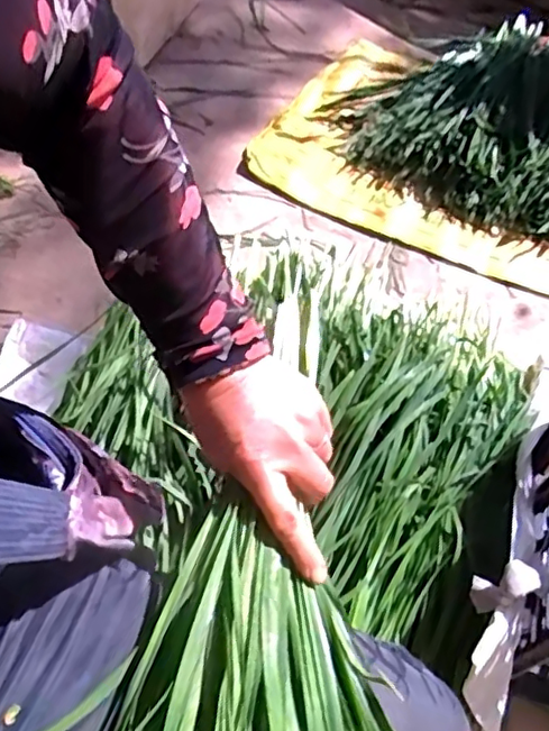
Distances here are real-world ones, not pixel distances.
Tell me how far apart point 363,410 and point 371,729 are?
334mm

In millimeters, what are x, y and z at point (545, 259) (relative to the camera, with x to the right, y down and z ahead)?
(462, -172, 1171)

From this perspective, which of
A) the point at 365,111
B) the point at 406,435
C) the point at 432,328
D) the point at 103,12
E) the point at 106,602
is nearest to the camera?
the point at 103,12

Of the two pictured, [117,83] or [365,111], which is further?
[365,111]

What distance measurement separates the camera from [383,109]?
1.294m

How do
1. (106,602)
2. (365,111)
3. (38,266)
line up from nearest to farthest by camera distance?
(106,602), (38,266), (365,111)

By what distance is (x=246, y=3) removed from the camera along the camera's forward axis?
149.0cm

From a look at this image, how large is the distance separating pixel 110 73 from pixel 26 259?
2.550 feet

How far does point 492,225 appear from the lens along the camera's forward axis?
1196 mm

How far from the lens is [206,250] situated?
394 millimetres

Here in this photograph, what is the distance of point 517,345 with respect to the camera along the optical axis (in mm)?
1073

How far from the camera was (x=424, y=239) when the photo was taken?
3.924 feet

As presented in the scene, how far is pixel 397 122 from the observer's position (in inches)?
49.81

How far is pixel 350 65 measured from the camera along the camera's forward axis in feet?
4.666

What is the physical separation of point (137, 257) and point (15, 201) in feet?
2.735

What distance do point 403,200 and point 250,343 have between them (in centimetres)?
88.6

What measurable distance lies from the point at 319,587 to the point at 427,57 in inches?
50.06

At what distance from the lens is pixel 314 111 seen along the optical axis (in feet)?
4.317

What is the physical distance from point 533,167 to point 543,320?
0.926 feet

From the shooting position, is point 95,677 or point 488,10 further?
point 488,10

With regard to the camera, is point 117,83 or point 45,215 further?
point 45,215

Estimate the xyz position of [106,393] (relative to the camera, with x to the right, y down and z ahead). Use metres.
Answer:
(-0.201, 0.037, 0.760)

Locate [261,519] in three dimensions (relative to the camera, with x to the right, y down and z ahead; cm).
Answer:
(-0.9, 9.7, 39.3)
